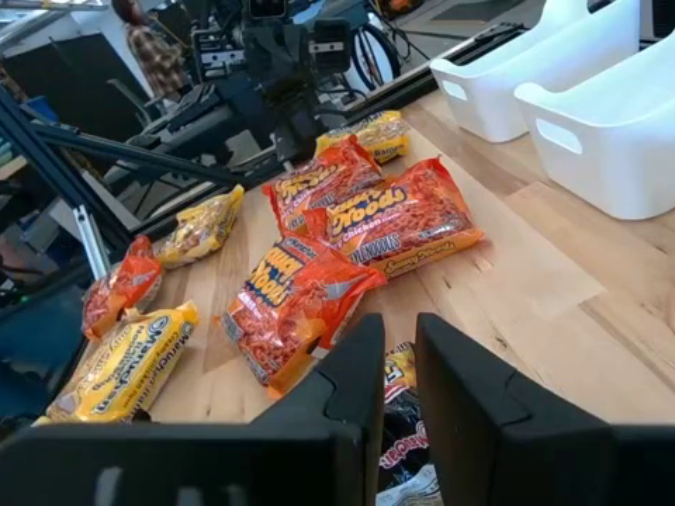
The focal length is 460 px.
- In the wrist camera image, does the red Maruchan chicken packet at (290, 309) need to be moved right or left to be at the yellow packet at (113, 388)?
= left
- In the image, does the yellow packet at (113, 388) appear up or down from the red Maruchan chicken packet at (290, 309)?
= down
